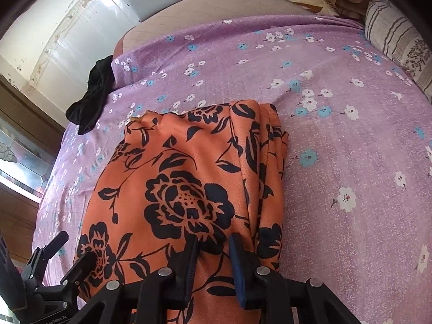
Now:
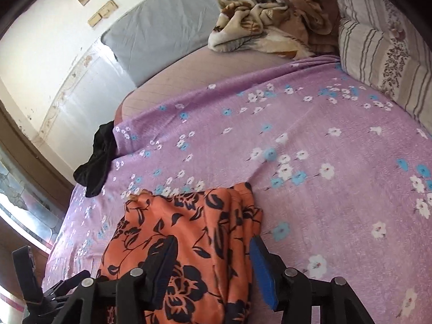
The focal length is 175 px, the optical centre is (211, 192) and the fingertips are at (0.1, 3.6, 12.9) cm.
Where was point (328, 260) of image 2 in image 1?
[357, 194]
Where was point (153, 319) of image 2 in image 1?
[169, 252]
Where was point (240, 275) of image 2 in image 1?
[276, 194]
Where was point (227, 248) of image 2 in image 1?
[260, 162]
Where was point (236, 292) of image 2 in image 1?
[272, 214]
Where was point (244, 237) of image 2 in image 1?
[276, 154]
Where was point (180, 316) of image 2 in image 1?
[208, 245]
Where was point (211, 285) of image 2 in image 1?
[240, 205]
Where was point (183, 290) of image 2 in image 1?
[208, 215]
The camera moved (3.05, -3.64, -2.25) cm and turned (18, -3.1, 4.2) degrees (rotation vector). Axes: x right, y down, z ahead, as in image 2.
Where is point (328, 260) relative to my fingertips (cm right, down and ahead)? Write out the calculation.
In image 1: (357, 194)
Lens distortion: too large to triangulate
Depth by eye ≈ 12.9 cm
Right of the camera ≈ 11.0 cm
Down from the camera ≈ 6.4 cm
From the fingertips = (right, down, depth) − fingertips = (11.0, 6.4, 12.9) − (0.1, 3.6, 12.9) = (10.9, 2.8, 0.0) cm
Between the fingers? no
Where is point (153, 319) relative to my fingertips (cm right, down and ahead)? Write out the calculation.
In image 1: (169, 252)
Lens distortion: too large to triangulate
Depth by eye ≈ 12.4 cm
Right of the camera ≈ -5.5 cm
Down from the camera ≈ 12.0 cm
From the fingertips = (right, down, depth) − fingertips = (-5.5, 12.0, 12.4) − (0.1, 3.6, 12.9) = (-5.6, 8.4, -0.5) cm
Between the fingers? no
